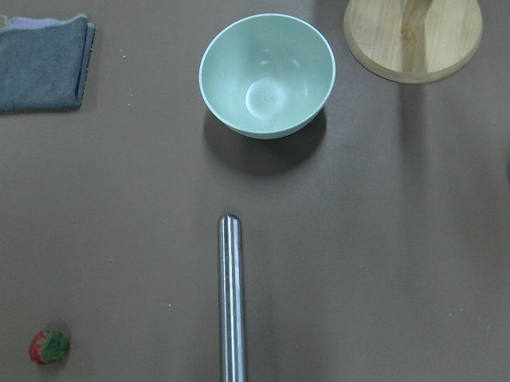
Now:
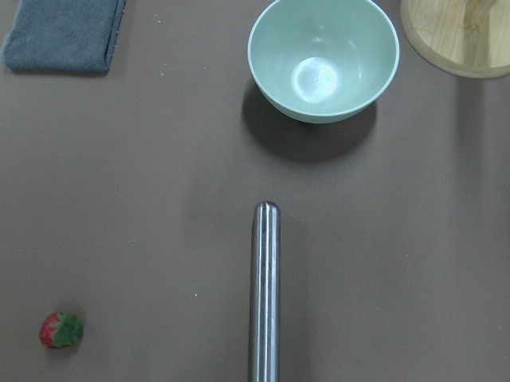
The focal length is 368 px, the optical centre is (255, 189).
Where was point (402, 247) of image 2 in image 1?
[356, 246]
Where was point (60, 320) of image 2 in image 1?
[47, 337]
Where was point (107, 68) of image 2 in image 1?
[79, 103]
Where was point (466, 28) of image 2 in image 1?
[403, 38]
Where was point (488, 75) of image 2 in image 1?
[426, 79]
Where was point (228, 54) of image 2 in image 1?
[188, 81]
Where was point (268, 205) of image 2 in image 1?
[229, 218]
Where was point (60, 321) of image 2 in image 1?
[46, 338]
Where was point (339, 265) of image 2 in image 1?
[298, 267]
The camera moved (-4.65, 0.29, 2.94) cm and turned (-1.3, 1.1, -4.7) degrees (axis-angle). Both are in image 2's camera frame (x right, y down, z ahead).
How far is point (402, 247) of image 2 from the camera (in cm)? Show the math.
Match in image 1: (356, 246)
Lens distortion: small
Without the rotation = (356, 246) rotated by (1.3, -1.1, 4.7) degrees = (343, 245)
Parallax in x = 343 − 402 = -59 px
Pixels from centre = 343 − 255 = 88 px
Depth = (focal length × move right − pixels from centre × move ahead) ÷ parallax = (368 × (-4.65) − 88 × 2.94) ÷ (-59) = (-1711.2 − 258.72) ÷ (-59) = -1969.92 ÷ (-59) = 33.4 cm
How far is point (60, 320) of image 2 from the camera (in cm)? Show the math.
Match in image 1: (47, 337)
Lens distortion: small
Without the rotation = (47, 337) rotated by (1.3, -1.1, 4.7) degrees = (28, 311)
Parallax in x = 28 − 60 = -32 px
Pixels from centre = 28 − 255 = -227 px
Depth = (focal length × move right − pixels from centre × move ahead) ÷ parallax = (368 × (-4.65) − (-227) × 2.94) ÷ (-32) = (-1711.2 − (-667.38)) ÷ (-32) = -1043.82 ÷ (-32) = 32.6 cm
